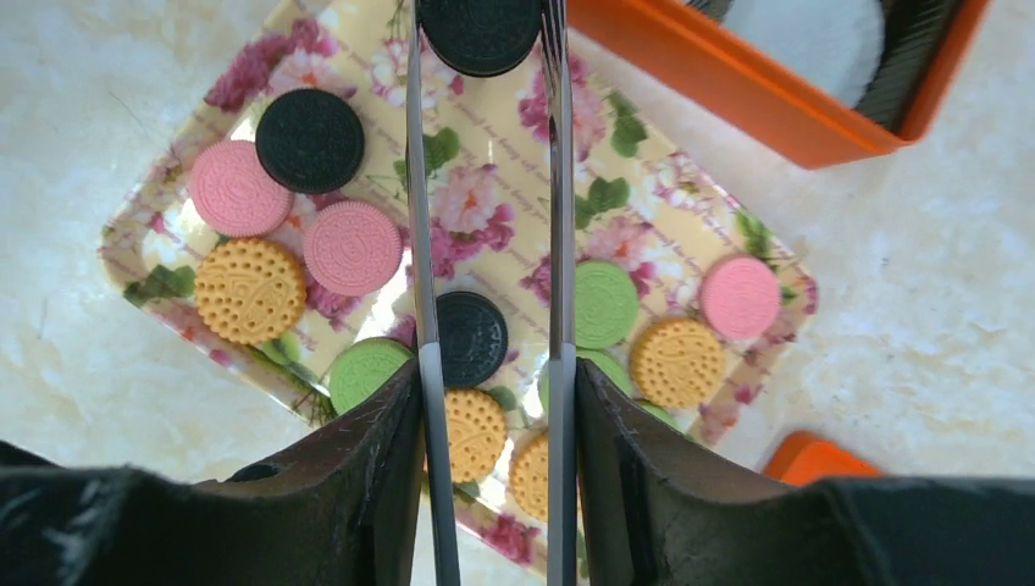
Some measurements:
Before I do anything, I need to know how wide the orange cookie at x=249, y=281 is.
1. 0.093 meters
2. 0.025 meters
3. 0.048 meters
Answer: 3. 0.048 meters
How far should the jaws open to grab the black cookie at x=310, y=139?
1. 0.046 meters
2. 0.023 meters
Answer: 1. 0.046 meters
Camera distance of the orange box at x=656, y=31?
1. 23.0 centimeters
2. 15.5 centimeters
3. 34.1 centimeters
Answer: 1. 23.0 centimeters
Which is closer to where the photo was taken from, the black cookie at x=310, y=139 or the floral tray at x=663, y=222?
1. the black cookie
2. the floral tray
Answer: 1. the black cookie
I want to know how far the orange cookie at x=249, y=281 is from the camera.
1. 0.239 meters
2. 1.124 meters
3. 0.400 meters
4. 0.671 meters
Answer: 1. 0.239 meters
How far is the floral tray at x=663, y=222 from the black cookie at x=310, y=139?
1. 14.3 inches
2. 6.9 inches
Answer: 2. 6.9 inches
